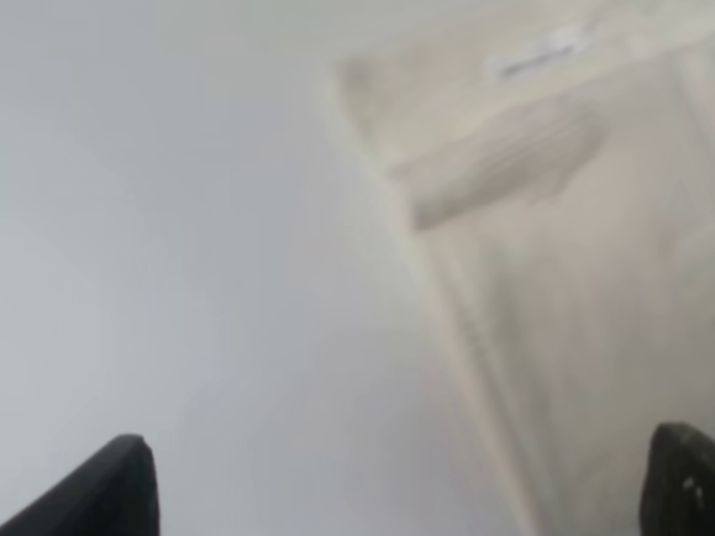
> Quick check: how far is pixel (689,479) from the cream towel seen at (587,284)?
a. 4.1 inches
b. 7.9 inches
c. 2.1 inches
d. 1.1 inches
a
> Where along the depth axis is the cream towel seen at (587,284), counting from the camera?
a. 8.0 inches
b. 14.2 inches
a
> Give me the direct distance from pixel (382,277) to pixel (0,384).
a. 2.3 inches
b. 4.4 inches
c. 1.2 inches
b
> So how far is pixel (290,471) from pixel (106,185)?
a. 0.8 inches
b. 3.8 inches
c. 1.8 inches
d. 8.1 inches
b
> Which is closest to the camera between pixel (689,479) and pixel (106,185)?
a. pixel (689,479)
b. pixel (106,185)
a
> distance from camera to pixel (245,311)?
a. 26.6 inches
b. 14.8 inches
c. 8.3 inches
c
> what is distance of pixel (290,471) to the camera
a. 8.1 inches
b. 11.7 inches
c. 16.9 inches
a
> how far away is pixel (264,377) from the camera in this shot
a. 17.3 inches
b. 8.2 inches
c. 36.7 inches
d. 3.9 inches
b
